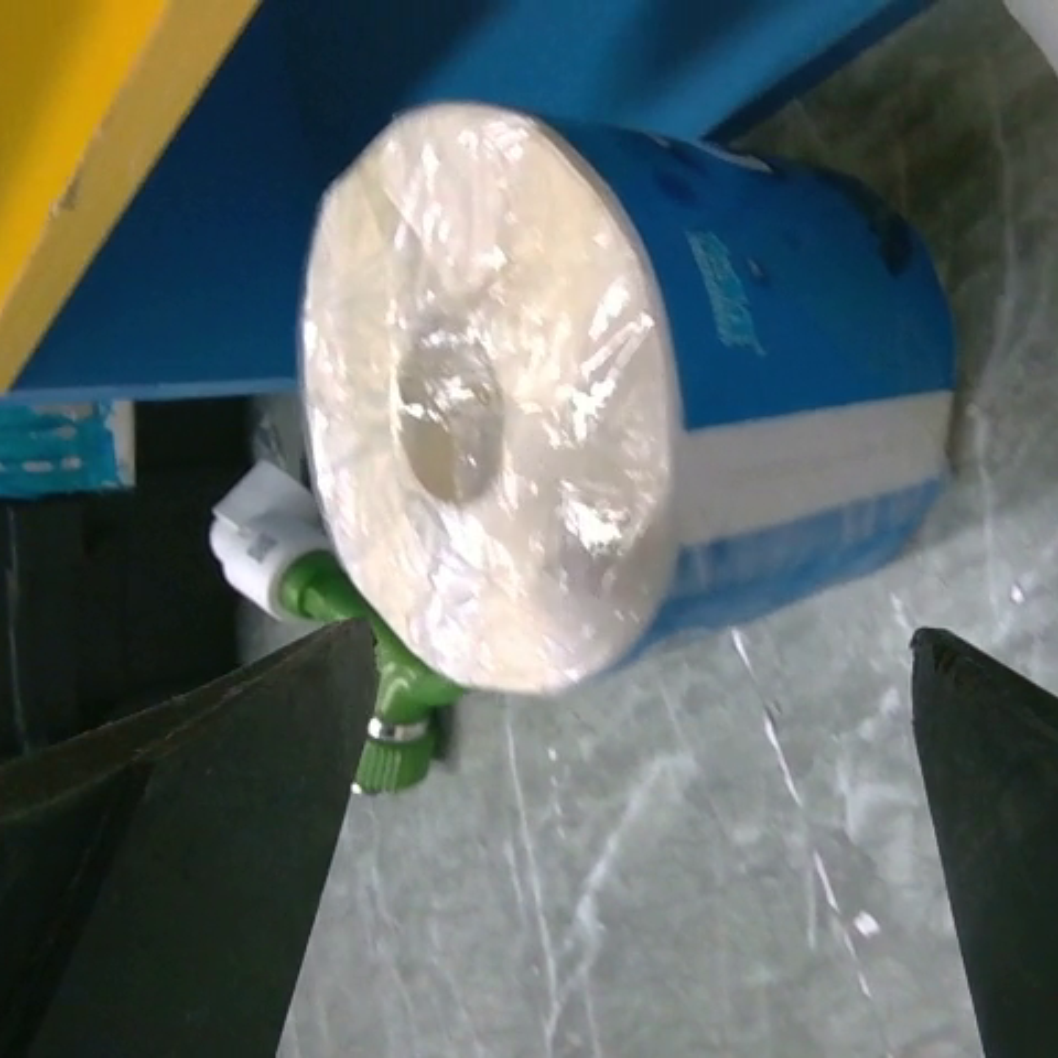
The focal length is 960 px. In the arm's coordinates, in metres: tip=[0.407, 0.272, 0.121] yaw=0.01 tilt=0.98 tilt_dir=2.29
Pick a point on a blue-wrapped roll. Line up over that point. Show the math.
Blue-wrapped roll: at (783, 375)
Going straight down, the gripper lands at: (708, 623)
Offset right in the picture ≈ 0.002 m
Offset up in the picture ≈ 0.040 m
Picture right, in the arm's axes = (cos(yaw), sin(yaw)) = (cos(0.01), sin(0.01)) = (1.000, 0.010)
Picture up, in the arm's axes = (-sin(yaw), cos(yaw)) = (-0.010, 1.000)
Move = offset right × picture right + offset up × picture up = 0.002 × (1.000, 0.010) + 0.040 × (-0.010, 1.000) = (0.002, 0.040) m
New position = tip + move = (0.407, 0.272) + (0.002, 0.040) = (0.409, 0.312) m
Distance to move = √(0.002² + 0.040²) = 0.040 m
Lined up before moving (within 0.02 m)? 0.040 ≥ 0.02, so no
